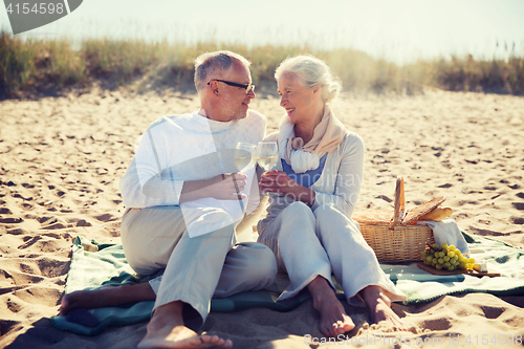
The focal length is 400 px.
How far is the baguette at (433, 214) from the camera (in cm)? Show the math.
Edge pixels: (418, 220), (450, 207)
True size: about 28.7 cm
Size in pixels = sqrt((450 - 418)^2 + (220 - 207)^2) = 35 px
Distance from the camera = focal length * true size / size in pixels = 400 * 28.7 / 35 = 328.0 cm
